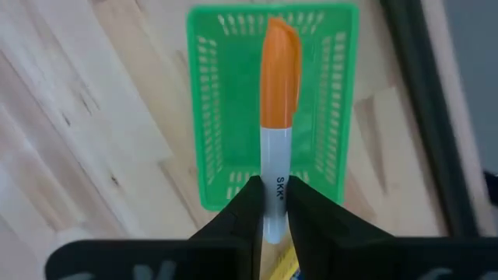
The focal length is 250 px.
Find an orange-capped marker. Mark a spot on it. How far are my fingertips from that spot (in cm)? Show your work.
Where the fingertips would meet: at (274, 184), depth: about 10.9 cm
Orange-capped marker: at (281, 63), depth: about 8.3 cm
Ahead = object depth - fingertip depth = 8.3 - 10.9 = -2.6 cm
Right of the fingertips: about 0.0 cm
Down from the fingertips: about -4.4 cm
Total distance = sqrt(ahead^2 + right^2 + down^2) = sqrt((-2.6)^2 + 0.0^2 + (-4.4)^2) = 5.1 cm
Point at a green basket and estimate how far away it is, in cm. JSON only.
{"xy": [227, 27], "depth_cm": 19.2}
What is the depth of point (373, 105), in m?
0.234
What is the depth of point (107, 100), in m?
0.242
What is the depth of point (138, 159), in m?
0.258
